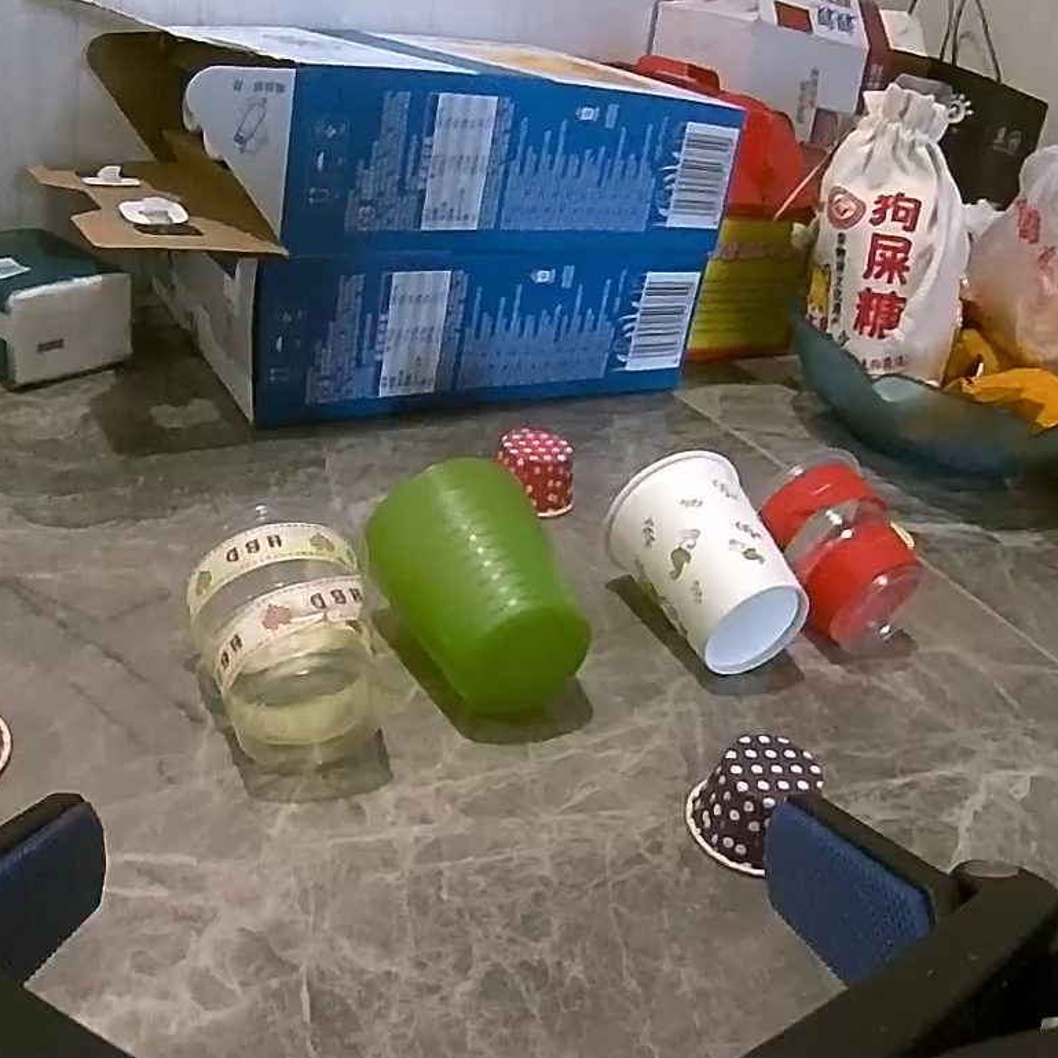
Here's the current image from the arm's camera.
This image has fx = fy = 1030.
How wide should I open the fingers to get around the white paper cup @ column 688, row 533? 56 millimeters.
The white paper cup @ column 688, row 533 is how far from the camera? 422 millimeters.
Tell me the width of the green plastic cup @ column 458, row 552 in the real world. 62 millimeters.
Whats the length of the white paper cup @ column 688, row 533 98 millimeters.
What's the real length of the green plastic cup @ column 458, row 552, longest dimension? 100 millimeters.
